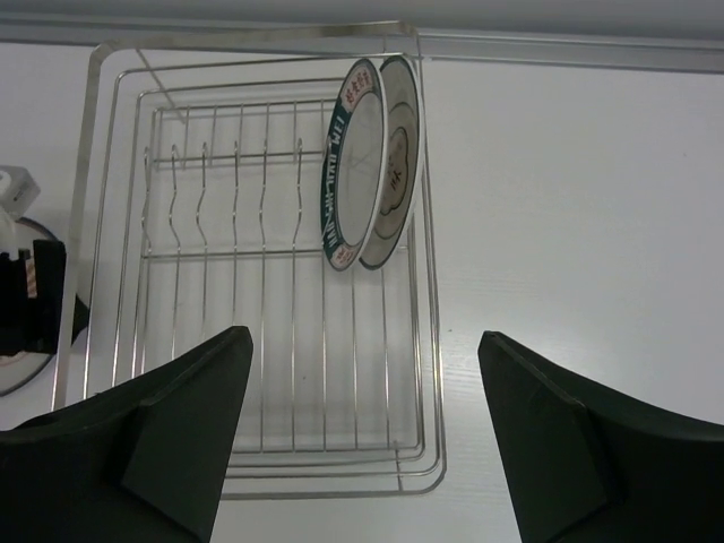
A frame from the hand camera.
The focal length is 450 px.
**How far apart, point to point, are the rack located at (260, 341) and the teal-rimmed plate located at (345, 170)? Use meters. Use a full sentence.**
The real-world distance between the rack located at (260, 341) and the teal-rimmed plate located at (345, 170) is approximately 0.19 m.

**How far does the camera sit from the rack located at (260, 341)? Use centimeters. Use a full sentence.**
The depth of the rack located at (260, 341) is 45 cm.

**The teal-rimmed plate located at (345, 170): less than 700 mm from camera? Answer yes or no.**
Yes.

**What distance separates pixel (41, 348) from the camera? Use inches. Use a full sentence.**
From the viewpoint of this photo, pixel (41, 348) is 15 in away.

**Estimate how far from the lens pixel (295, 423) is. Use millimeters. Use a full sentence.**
Along the camera's viewing axis, pixel (295, 423) is 434 mm out.

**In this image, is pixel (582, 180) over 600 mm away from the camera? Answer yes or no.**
No.

